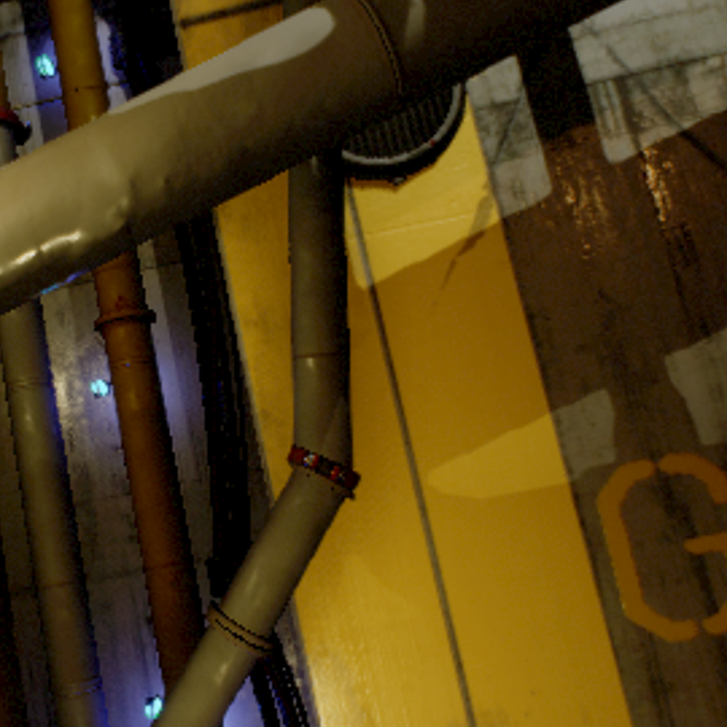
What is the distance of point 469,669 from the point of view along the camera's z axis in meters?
3.99

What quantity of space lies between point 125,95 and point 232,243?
131 centimetres

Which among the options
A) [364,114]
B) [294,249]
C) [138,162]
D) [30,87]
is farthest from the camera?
[30,87]

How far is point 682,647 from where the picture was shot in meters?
4.07

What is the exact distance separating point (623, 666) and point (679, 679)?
231 mm

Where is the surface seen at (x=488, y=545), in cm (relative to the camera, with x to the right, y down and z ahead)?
(52, 82, 408)

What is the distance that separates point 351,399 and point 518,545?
98cm

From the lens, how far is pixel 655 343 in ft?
14.0

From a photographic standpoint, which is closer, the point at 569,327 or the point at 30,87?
the point at 569,327

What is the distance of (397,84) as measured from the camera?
10.6 feet

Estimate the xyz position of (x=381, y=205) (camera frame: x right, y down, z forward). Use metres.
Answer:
(0.05, -0.77, 4.30)

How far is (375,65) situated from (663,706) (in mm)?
2940

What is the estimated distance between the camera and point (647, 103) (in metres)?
4.47

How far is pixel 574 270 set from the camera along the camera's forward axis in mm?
4311

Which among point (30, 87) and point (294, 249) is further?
point (30, 87)

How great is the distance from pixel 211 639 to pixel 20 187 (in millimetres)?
2002

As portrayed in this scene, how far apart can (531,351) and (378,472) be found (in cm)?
90

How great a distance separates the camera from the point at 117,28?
15.5 feet

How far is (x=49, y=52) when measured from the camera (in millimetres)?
4791

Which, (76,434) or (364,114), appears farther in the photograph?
(76,434)

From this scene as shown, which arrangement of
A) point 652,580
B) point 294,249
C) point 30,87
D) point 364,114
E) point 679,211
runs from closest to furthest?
point 364,114
point 294,249
point 652,580
point 679,211
point 30,87

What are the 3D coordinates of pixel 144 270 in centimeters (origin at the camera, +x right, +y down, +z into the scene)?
(-123, -52, 462)

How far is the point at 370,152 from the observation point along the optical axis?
4284 mm
